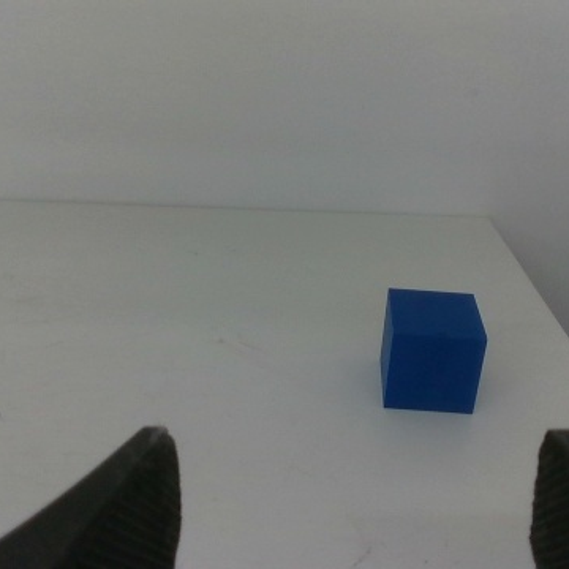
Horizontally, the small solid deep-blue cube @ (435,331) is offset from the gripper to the right.
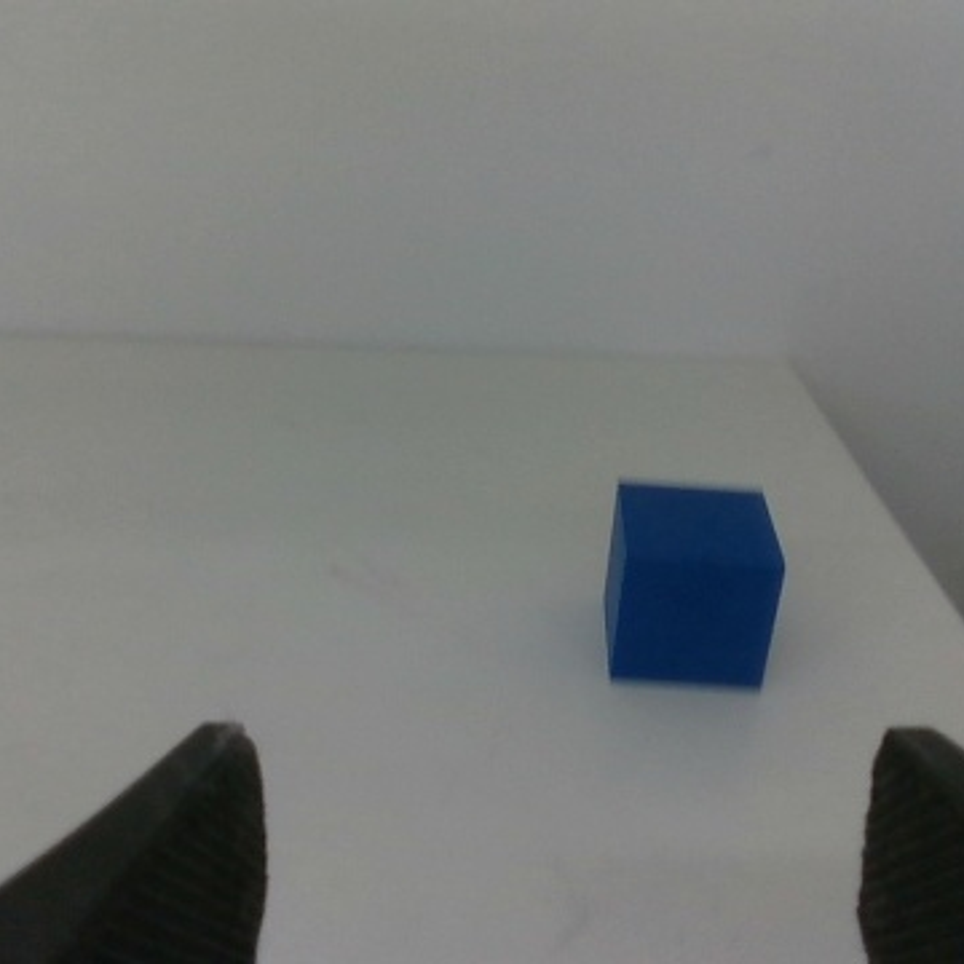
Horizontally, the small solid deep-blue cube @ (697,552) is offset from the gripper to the right.
